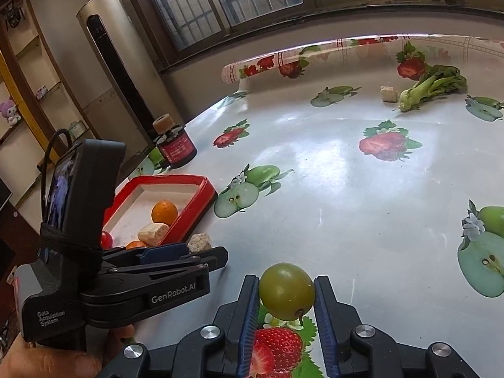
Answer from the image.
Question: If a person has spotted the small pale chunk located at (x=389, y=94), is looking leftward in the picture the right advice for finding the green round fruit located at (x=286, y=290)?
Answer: Yes

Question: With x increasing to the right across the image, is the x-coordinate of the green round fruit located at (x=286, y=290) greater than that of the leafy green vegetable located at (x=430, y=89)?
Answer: No

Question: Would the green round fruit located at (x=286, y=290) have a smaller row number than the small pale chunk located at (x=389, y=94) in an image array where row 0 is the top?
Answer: No

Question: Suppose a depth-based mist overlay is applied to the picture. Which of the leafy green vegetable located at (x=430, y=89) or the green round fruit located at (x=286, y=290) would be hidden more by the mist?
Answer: The leafy green vegetable

